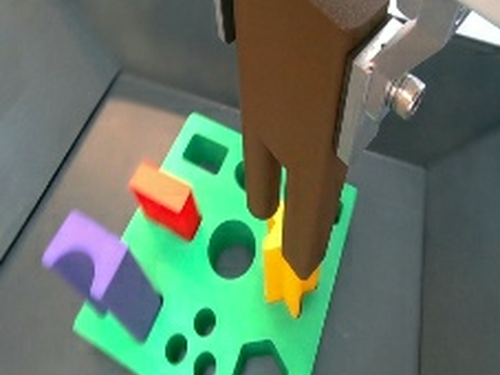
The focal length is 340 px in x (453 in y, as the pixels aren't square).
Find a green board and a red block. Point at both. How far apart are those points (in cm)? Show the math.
Green board: pixel (214, 345), depth ~ 33.2 cm
Red block: pixel (166, 199), depth ~ 34.6 cm
Difference in the image plane ~ 11.6 cm
Depth difference = 34.6 - 33.2 = 1.4 cm
Total distance = sqrt(difference in the image plane**2 + depth difference**2) = sqrt(11.6**2 + 1.4**2) = 11.7 cm
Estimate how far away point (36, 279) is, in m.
0.411
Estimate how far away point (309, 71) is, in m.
0.122
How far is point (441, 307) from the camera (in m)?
0.373
